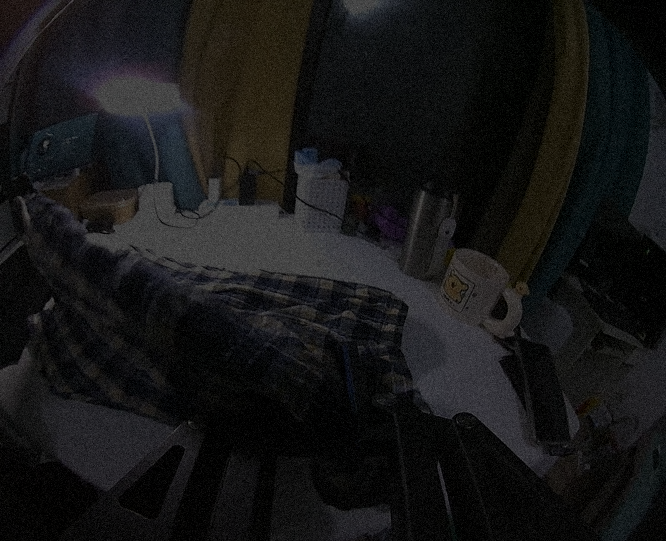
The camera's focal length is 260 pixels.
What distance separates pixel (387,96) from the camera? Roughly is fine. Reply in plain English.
About 493 mm from the camera.

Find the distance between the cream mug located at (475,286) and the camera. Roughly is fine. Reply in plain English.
316 mm, roughly.

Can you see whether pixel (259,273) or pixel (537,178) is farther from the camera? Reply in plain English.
Pixel (537,178) is the more distant one.

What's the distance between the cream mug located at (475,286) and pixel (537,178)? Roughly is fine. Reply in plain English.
Around 441 mm, point to point.

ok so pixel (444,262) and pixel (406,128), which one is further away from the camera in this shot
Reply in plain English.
The farther one is pixel (406,128).

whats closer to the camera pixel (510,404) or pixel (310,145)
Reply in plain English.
Pixel (510,404), it seems.

